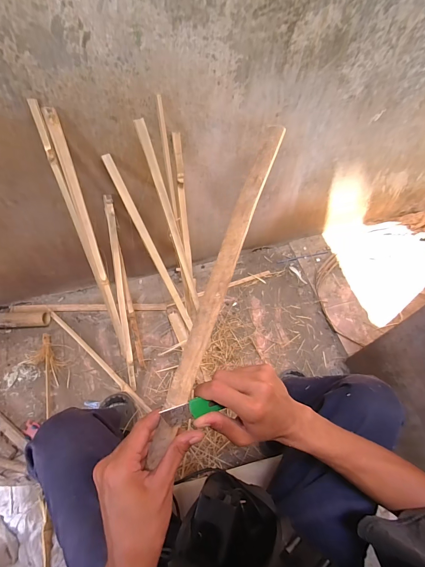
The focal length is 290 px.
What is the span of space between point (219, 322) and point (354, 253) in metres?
0.714

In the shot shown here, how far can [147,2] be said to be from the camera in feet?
1.901

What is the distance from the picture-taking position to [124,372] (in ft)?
3.228

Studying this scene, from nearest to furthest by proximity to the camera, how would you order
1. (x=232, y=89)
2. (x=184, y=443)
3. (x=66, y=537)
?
(x=184, y=443)
(x=66, y=537)
(x=232, y=89)

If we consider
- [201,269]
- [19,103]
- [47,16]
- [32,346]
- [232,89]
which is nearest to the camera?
[47,16]

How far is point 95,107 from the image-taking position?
0.683 meters

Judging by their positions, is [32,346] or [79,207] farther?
[32,346]

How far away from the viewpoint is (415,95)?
92.3 cm

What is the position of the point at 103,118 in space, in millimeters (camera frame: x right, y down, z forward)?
(-254, -374, 707)

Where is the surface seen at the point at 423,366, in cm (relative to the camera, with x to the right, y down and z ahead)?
(50.2, 20.3, 66.8)

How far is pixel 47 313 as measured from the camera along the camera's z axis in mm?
1075

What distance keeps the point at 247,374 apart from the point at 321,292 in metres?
0.930

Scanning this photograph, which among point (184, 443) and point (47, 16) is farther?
point (47, 16)

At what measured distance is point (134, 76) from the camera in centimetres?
66.1

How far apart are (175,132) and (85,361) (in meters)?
0.790

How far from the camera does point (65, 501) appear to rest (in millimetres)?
381

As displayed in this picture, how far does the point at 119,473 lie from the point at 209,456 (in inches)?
27.36

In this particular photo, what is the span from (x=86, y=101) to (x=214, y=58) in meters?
0.296

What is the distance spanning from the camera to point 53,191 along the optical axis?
0.794m

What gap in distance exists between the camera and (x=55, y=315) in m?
1.091

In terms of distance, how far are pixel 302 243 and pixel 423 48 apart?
67.2cm

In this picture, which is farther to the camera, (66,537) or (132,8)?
(132,8)

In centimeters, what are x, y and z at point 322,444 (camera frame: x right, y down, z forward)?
(14.1, 20.9, 34.8)
